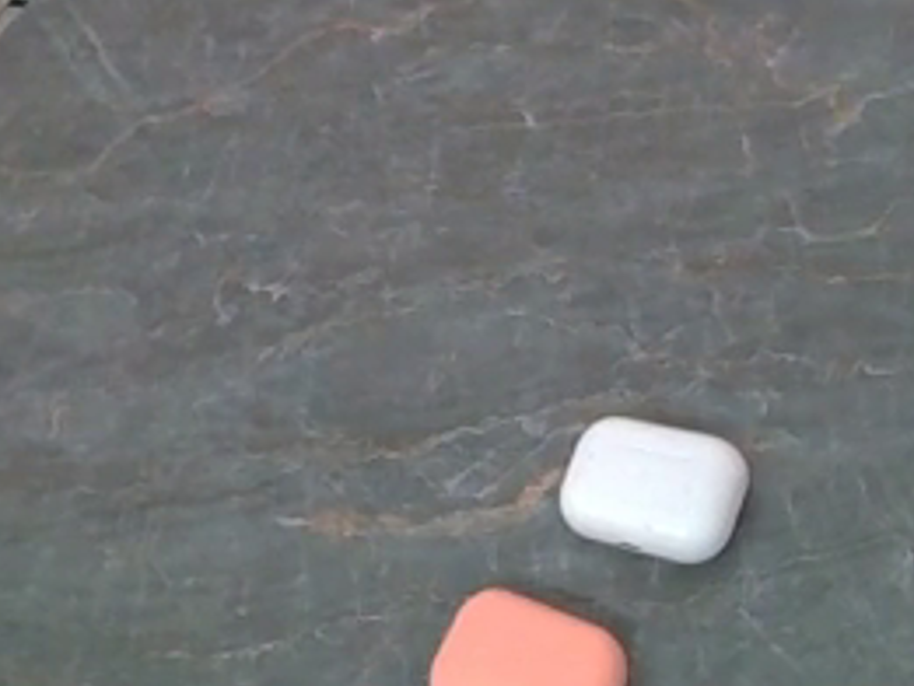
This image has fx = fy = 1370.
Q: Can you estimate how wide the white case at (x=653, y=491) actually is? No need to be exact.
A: Something like 2 inches.
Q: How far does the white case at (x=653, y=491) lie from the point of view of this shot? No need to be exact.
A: Close to 18 inches.
